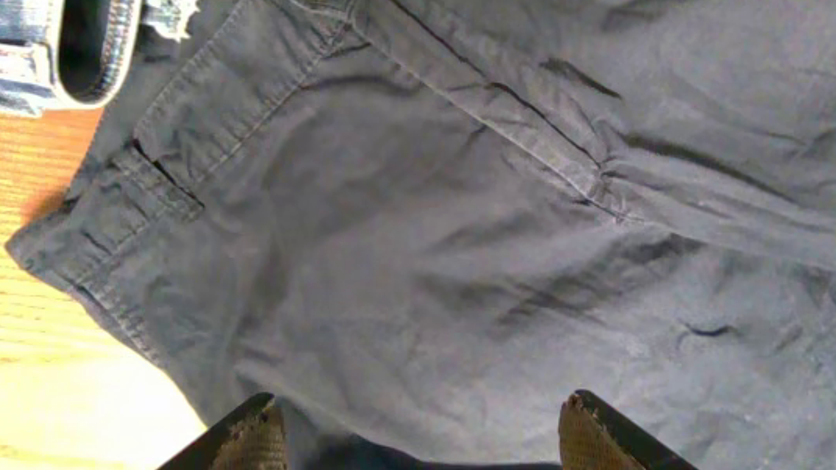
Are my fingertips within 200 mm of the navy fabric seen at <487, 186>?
yep
